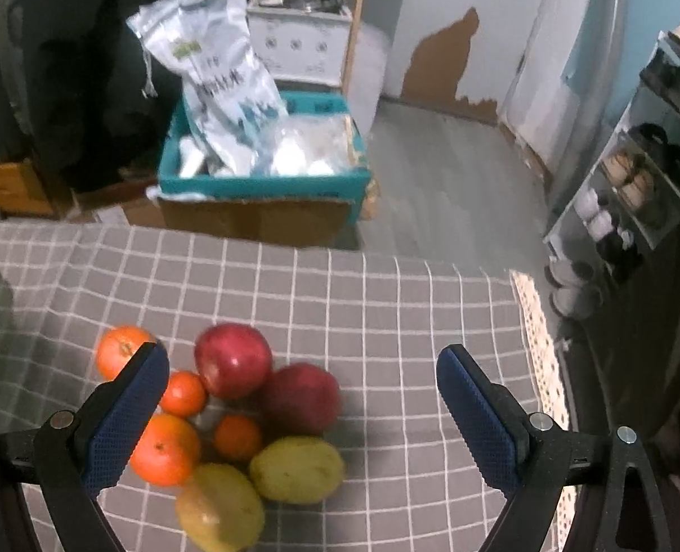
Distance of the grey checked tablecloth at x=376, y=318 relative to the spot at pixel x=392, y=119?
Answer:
approx. 1.297 m
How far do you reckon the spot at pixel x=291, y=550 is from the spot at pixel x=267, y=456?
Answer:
approx. 0.097 m
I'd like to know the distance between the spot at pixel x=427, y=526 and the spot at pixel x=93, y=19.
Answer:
approx. 0.820 m
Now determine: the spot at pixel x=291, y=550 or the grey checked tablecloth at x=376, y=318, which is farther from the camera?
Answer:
the grey checked tablecloth at x=376, y=318
